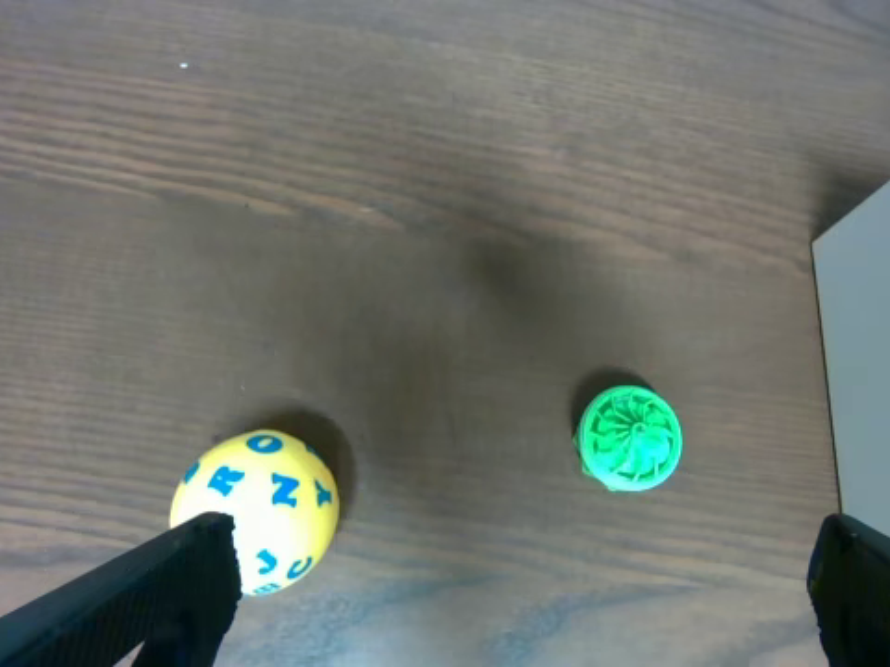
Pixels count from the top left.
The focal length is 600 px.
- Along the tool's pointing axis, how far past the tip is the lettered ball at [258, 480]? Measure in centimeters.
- Close to 11.5 cm.
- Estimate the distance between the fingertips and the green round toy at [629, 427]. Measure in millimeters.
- 210 mm from the fingertips.
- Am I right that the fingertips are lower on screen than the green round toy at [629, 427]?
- Yes.
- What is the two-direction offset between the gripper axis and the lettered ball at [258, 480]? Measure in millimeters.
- The gripper should go 100 mm left and 83 mm down.
